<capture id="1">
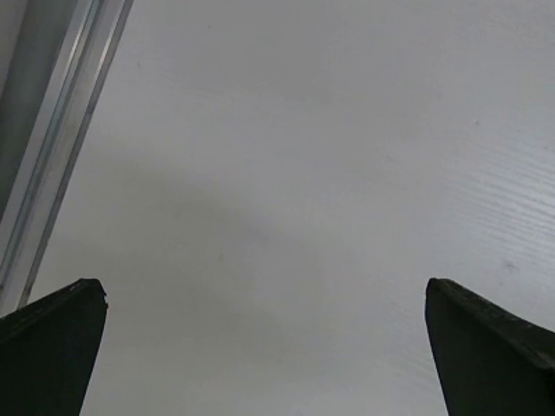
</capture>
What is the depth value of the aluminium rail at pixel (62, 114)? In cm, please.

35.5 centimetres.

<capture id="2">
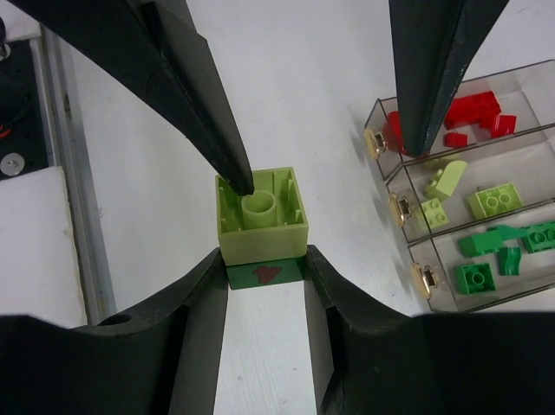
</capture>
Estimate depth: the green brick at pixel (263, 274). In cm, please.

14.7 centimetres.

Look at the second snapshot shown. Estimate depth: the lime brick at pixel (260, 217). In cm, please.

13.2 centimetres.

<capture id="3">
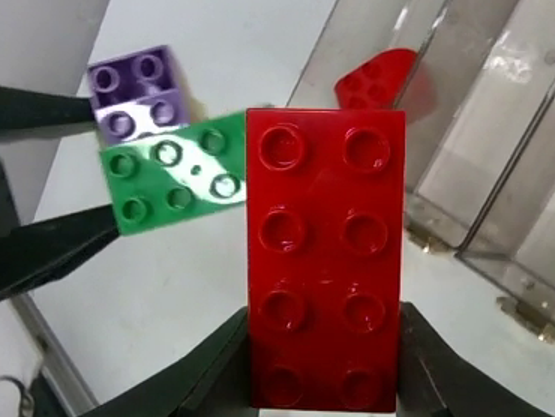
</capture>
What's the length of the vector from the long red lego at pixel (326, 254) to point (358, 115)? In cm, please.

2.8 centimetres.

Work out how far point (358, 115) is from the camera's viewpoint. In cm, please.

11.3 centimetres.

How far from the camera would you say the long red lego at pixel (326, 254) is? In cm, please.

11.8 centimetres.

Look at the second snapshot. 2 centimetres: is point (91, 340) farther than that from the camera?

Yep.

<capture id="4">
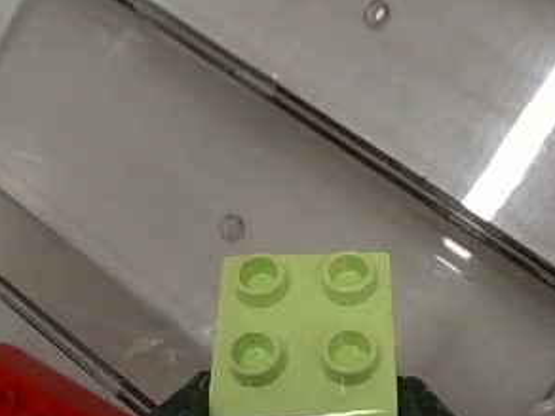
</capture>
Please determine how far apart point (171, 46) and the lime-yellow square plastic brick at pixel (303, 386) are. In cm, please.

16.3 centimetres.

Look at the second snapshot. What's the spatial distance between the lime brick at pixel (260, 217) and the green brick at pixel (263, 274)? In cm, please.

2.9 centimetres.

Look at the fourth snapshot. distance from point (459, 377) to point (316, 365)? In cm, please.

10.1 centimetres.

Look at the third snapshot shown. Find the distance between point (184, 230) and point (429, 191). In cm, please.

25.4 centimetres.

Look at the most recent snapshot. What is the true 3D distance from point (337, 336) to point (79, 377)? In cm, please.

15.4 centimetres.

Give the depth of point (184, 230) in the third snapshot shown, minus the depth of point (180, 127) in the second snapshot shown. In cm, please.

45.0 centimetres.

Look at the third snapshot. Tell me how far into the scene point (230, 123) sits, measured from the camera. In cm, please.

21.6 centimetres.

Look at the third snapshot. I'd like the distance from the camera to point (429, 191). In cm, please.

37.1 centimetres.

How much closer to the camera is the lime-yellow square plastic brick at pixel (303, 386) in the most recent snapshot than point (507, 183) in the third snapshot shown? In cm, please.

15.3 centimetres.

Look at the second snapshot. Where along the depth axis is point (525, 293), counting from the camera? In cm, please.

33.4 centimetres.

